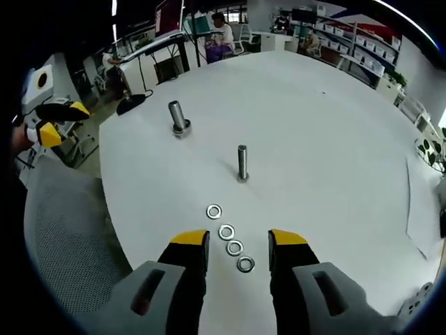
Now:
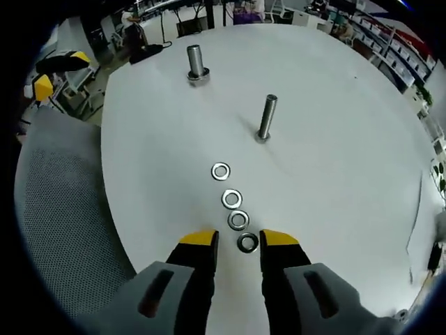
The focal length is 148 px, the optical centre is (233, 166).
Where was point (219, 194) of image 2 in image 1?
[216, 229]
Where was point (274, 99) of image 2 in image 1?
[245, 148]
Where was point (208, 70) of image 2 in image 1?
[189, 121]
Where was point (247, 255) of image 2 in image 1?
[246, 275]
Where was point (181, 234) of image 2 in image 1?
hidden
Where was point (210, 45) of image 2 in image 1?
[188, 91]
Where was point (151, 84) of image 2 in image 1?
[141, 137]
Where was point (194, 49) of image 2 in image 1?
[174, 105]
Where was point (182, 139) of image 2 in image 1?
[178, 189]
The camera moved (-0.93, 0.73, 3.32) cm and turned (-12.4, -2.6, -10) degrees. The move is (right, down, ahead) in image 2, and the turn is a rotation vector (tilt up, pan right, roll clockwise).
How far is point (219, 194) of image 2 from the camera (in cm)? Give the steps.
Match in image 1: (216, 229)
Lens distortion: small
With the camera's turn undone = (216, 229) rotated by (12.4, 2.6, 10) degrees = (216, 191)
Disparity in x = 216 − 219 = -3 px, too small to triangulate
Estimated depth ≈ 13.9 cm
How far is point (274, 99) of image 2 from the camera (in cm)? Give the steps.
Match in image 1: (245, 148)
Lens distortion: too large to triangulate
Estimated depth ≈ 10.7 cm
